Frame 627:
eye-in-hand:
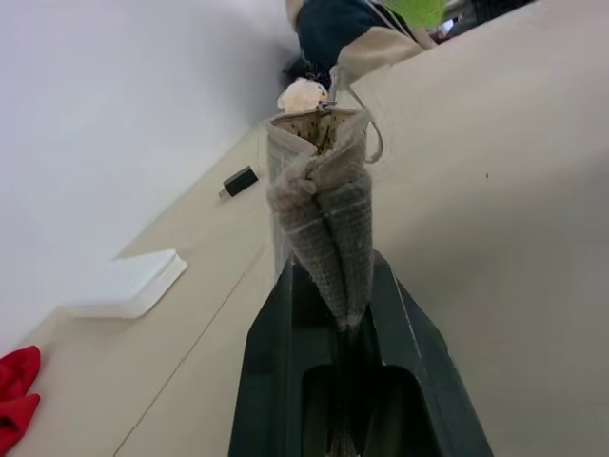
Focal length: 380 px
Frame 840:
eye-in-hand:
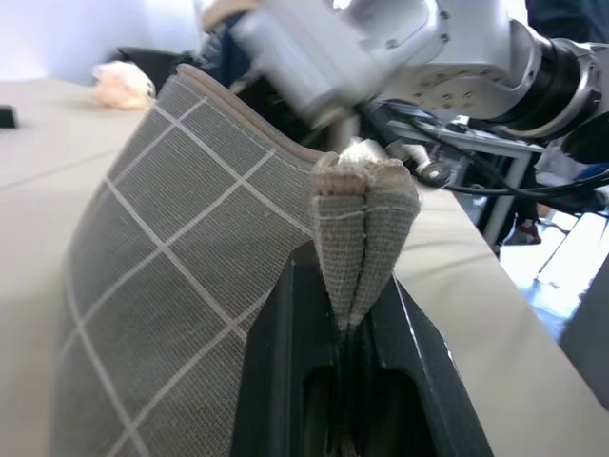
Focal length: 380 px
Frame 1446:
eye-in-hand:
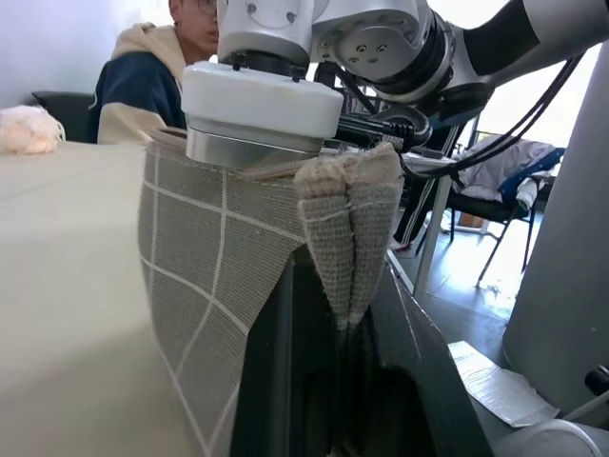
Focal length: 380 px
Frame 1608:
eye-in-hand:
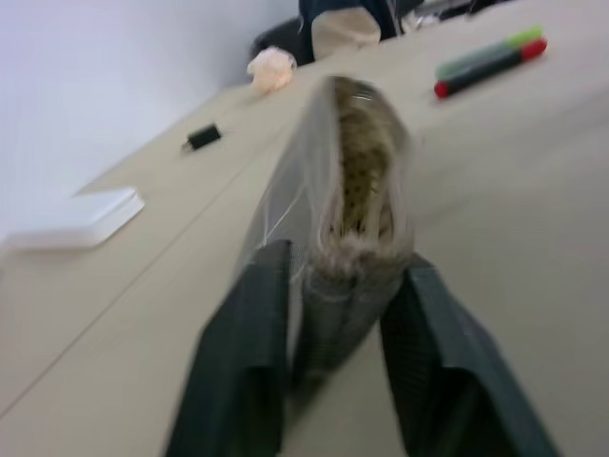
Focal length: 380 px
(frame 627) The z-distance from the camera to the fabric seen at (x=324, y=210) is 2 in.
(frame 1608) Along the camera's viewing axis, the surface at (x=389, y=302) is 3 in out.
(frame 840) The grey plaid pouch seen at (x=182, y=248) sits 5 in from the camera.
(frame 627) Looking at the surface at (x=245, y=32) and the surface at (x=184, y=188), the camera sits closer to the surface at (x=184, y=188).
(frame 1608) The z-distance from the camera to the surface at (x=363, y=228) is 3 in.
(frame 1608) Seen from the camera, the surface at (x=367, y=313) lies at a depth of 3 in.
